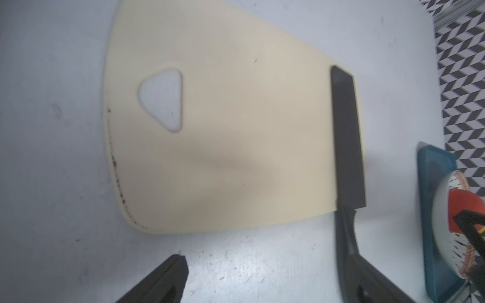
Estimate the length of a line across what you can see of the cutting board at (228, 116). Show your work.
Actual size ≈ 25.2 cm
Endpoints: (103, 116), (331, 116)
Size in the image = 331 − 103 = 228 px
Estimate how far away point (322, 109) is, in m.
0.23
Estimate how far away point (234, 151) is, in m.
0.16
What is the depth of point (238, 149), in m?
0.17
